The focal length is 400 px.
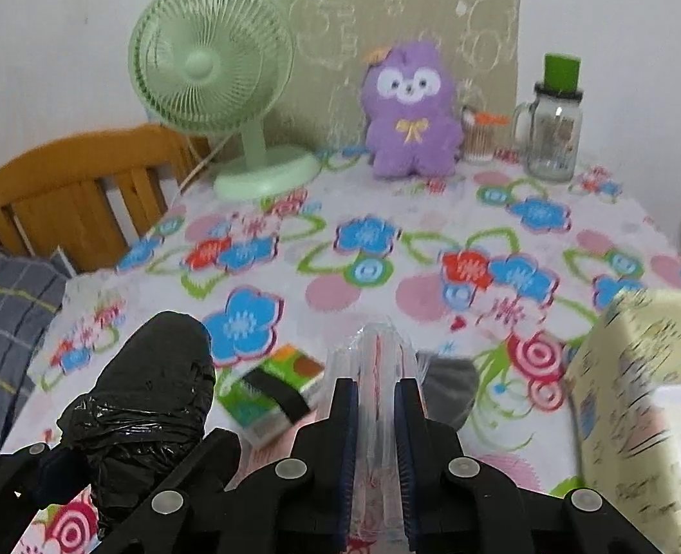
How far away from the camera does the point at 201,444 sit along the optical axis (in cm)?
10.8

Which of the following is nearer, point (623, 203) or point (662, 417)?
point (662, 417)

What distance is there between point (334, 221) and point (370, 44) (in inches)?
12.67

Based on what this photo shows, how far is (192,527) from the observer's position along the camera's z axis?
6.4 cm

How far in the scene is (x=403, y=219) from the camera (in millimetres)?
459

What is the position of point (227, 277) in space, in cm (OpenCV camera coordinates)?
(-11.9, 0.0, 40.8)

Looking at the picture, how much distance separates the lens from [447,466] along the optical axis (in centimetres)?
7.5

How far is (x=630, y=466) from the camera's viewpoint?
0.436ft

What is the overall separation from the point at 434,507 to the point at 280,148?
2.127 ft

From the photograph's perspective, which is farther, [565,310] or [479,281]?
[479,281]

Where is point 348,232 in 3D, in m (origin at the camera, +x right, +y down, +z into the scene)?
(0.009, -0.050, 0.446)

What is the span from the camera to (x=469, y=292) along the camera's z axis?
345mm

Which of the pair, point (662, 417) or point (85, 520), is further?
point (85, 520)

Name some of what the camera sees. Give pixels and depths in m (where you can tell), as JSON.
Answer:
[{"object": "clear packet", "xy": [376, 358]}, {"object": "floral bench", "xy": [376, 262], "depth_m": 0.398}]

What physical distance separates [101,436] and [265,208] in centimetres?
44.7

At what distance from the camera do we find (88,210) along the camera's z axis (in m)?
0.79

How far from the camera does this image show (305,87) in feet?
2.02

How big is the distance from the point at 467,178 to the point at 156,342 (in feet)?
1.62
